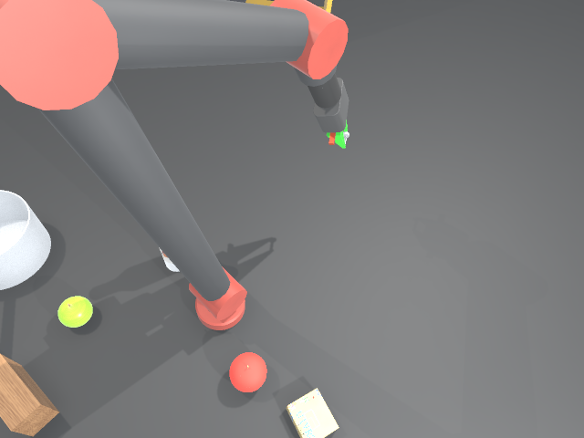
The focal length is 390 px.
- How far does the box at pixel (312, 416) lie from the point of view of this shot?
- 74 cm
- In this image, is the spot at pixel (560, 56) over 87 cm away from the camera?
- yep
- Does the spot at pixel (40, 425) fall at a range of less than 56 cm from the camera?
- nope
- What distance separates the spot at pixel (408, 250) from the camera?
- 101 cm
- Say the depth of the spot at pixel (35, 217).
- 88 cm
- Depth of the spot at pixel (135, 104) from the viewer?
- 125 cm
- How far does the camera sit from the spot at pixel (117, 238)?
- 97 cm
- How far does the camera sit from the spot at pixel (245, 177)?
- 111 cm
